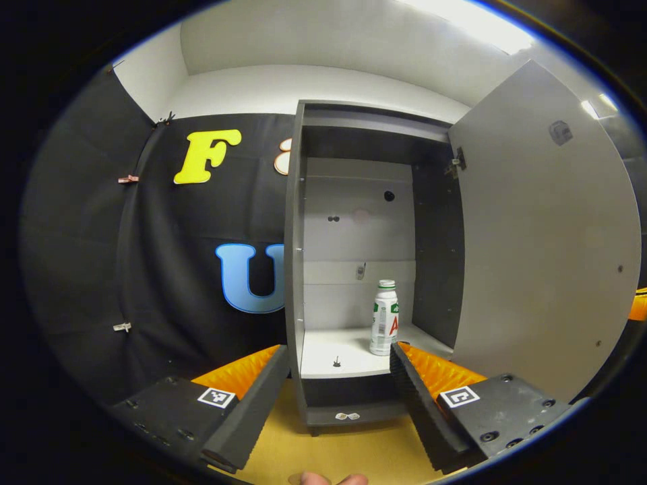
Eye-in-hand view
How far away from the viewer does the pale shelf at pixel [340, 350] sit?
~0.502 m

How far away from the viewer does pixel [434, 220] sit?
~0.558 m

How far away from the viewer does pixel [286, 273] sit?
~0.340 m

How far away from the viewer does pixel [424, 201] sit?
~0.610 m

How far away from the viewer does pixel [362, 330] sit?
~0.641 m

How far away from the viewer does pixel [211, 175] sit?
~0.789 m

